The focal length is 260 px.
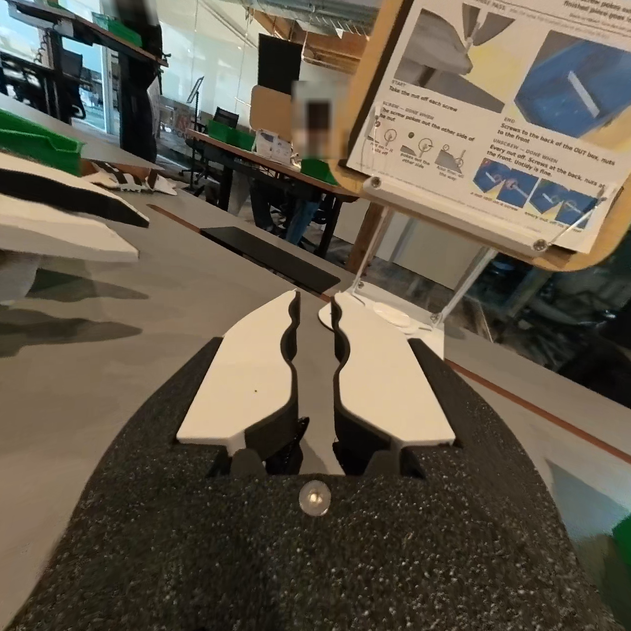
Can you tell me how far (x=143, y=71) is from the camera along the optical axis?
2.519 metres

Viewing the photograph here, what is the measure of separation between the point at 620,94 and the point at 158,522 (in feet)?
1.568

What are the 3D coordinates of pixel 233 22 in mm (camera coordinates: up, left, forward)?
(4152, 1168, 3756)

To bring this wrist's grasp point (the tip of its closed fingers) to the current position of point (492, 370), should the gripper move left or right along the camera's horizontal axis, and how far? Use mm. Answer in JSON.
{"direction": "right", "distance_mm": 251}

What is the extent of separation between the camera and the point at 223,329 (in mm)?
261

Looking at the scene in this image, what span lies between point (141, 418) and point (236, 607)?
4.7 cm

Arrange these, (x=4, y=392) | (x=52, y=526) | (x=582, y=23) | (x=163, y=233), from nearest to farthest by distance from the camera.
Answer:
(x=52, y=526) → (x=4, y=392) → (x=582, y=23) → (x=163, y=233)

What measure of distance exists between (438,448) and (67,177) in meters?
0.243

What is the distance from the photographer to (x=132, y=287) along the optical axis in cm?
27.1

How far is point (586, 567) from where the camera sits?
0.575 feet

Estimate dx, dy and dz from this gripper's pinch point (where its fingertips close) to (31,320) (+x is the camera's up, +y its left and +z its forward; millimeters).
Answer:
(-14, 212, 55)

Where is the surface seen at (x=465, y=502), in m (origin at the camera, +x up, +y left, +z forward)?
(-0.034, -0.027, 0.048)

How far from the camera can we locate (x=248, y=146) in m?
1.954

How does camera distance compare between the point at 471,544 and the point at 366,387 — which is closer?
the point at 471,544

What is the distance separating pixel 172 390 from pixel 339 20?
4.929m

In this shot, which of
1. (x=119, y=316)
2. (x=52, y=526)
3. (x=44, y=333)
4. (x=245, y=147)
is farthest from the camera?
(x=245, y=147)

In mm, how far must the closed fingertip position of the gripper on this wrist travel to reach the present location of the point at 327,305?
228

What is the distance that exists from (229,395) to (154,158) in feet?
13.619

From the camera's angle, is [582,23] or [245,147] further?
[245,147]

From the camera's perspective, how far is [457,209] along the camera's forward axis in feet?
0.986

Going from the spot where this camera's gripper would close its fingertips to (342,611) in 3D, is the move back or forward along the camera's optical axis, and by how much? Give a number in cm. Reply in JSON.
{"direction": "back", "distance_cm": 10.6}

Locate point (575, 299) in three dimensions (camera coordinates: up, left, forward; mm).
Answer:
(141, -2350, 2395)

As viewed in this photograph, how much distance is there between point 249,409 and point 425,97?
0.386m

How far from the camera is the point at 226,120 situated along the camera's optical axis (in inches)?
155.43

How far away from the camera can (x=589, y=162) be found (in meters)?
0.280

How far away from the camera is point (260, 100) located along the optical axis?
1.682 metres
